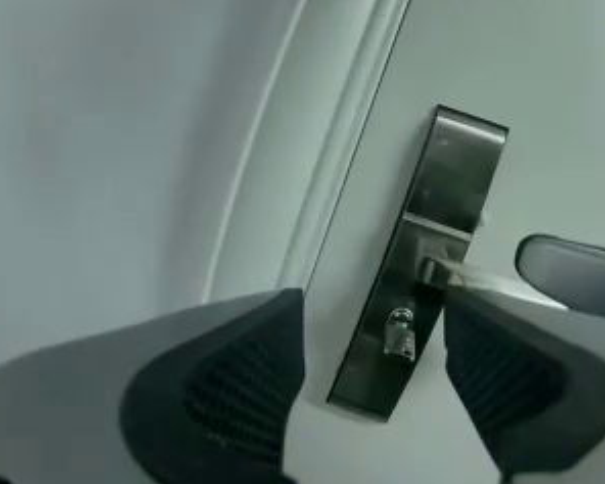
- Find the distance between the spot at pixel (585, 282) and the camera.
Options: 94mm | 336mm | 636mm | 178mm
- 94mm
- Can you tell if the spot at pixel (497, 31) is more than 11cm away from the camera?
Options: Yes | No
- Yes
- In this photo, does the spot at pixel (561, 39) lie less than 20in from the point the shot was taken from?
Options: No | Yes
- Yes
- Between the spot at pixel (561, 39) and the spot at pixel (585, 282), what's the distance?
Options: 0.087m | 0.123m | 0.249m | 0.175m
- 0.249m
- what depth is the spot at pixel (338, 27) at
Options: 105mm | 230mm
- 230mm
